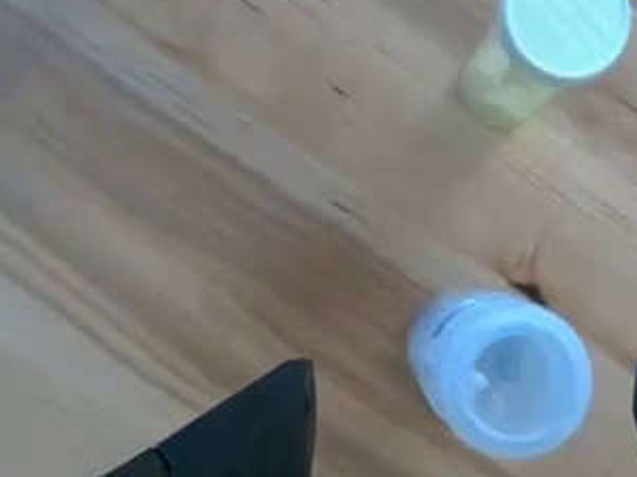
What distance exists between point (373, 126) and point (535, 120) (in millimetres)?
48

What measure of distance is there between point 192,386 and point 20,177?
0.239 feet

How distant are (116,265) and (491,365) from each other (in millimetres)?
112

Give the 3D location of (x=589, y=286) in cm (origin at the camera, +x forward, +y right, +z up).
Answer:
(19.8, 8.1, -1.4)

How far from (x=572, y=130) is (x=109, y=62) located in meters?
0.133

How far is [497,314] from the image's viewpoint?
13.5 centimetres

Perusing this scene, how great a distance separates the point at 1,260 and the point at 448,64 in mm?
135

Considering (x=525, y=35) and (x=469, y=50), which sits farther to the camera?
(x=469, y=50)

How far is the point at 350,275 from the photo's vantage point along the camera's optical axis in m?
0.199

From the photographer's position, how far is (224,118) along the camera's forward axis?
0.200m

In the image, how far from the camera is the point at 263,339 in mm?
199

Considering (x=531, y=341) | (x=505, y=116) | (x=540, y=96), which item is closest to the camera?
(x=531, y=341)

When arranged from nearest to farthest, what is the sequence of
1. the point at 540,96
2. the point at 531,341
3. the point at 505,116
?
the point at 531,341
the point at 540,96
the point at 505,116

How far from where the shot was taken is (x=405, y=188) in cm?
20.0

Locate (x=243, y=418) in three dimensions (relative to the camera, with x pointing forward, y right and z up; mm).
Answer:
(83, -9, -21)

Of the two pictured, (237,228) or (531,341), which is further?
(237,228)

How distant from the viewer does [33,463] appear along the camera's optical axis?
19.8cm

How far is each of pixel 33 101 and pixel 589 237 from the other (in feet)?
0.529

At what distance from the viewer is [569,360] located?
13.2cm

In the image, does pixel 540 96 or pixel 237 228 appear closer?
pixel 540 96

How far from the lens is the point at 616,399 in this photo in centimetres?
19.4

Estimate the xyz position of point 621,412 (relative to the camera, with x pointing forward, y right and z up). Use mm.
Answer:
(194, 91, -52)

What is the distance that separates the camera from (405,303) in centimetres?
19.9
